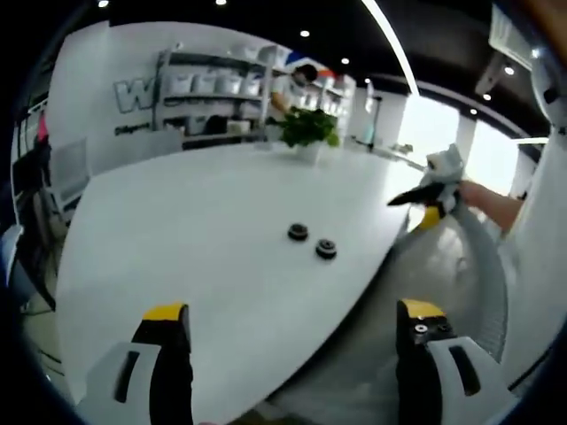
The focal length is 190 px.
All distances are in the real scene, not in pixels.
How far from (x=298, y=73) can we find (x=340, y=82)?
267.4cm

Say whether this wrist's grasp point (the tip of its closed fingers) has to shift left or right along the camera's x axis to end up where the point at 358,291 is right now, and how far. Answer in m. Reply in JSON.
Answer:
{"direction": "right", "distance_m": 0.110}

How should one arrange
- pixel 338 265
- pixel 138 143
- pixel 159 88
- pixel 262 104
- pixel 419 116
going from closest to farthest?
pixel 338 265 < pixel 138 143 < pixel 159 88 < pixel 262 104 < pixel 419 116

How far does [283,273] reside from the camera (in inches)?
11.91

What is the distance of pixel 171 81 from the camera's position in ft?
4.275

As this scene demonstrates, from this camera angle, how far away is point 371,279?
30.9cm

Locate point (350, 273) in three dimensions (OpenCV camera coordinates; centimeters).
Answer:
(11.0, 10.2, 31.8)

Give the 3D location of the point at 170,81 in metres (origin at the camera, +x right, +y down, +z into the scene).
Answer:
(-1.260, -1.438, 1.294)

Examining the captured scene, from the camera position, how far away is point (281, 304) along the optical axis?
0.248 metres

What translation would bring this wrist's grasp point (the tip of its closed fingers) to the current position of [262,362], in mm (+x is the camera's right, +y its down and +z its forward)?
(-35, 111, 53)

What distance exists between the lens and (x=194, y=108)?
6.982 ft

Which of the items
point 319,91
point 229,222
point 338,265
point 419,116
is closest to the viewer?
point 338,265

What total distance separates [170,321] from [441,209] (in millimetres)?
415

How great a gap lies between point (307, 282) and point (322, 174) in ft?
2.031

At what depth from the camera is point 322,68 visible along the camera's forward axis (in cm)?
330.1

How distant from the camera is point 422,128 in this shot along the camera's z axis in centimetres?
367.0

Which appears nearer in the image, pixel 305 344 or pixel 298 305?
pixel 305 344

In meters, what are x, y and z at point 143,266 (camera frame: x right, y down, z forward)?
(-0.260, 0.089, 0.250)

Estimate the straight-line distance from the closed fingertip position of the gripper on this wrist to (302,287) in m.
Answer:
0.174

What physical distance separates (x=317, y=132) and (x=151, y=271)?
911 mm

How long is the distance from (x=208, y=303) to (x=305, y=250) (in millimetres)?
204

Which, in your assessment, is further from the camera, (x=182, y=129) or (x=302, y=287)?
(x=182, y=129)

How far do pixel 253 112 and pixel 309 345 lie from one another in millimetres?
3284

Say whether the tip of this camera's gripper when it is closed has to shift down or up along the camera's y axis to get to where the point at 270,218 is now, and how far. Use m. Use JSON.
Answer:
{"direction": "up", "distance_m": 0.055}

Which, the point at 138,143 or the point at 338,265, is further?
the point at 138,143

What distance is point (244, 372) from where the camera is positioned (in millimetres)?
153

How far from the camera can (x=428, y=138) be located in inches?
142.94
